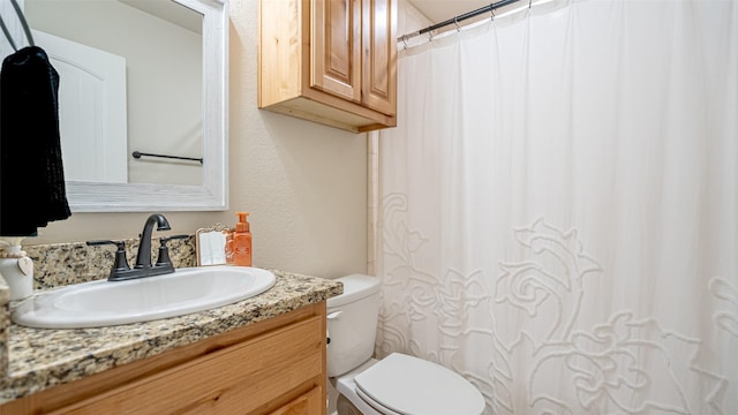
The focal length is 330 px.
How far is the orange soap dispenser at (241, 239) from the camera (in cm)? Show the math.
Endpoints: (241, 211), (242, 266)
Physical size ≈ 17.1 cm
Size in the image = √((242 - 241)² + (266 - 211)²) = 55 px
Depth = focal length × physical size / size in the image = 330 × 17.1 / 55 = 102.6 cm
